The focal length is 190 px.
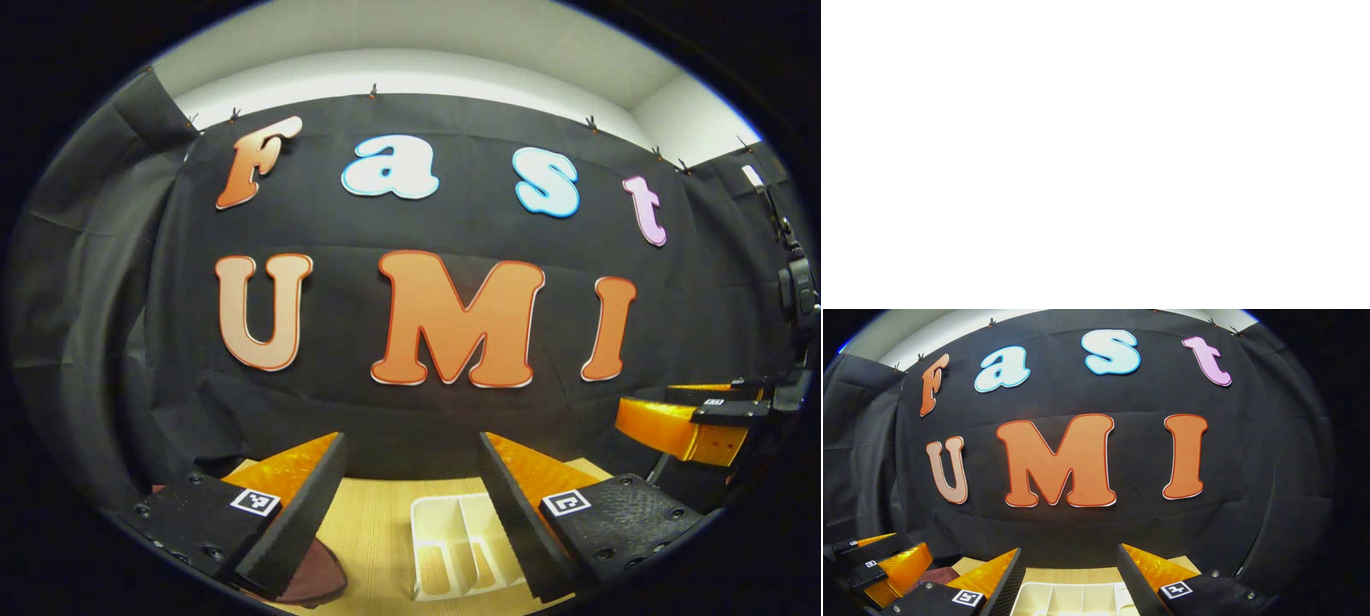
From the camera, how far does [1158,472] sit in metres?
0.623

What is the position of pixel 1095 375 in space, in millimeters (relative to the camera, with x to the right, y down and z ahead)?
(9, -349, 578)

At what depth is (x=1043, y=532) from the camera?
644 mm

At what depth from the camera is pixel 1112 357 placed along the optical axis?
575 millimetres

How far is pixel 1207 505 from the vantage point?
2.160 ft

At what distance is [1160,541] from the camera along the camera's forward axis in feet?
2.231

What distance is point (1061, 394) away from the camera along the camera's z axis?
1.914ft

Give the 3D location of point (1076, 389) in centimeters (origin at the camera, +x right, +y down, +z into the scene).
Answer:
(-5.8, -28.5, 58.2)

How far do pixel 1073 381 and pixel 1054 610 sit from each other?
88.3cm

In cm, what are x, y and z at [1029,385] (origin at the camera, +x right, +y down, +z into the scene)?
(-22.9, -32.8, 57.8)

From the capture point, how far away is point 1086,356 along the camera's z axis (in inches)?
22.44

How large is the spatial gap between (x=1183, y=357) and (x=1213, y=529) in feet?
2.803

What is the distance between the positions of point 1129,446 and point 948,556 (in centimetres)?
100.3

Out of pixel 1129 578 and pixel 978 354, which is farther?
pixel 978 354

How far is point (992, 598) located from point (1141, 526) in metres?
0.666

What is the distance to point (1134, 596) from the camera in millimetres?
98

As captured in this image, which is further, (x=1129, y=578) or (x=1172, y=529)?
(x=1172, y=529)

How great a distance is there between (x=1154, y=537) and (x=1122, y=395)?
0.632m

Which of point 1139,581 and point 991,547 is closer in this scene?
point 1139,581

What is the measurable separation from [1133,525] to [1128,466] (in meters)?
0.262

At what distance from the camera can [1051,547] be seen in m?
0.658
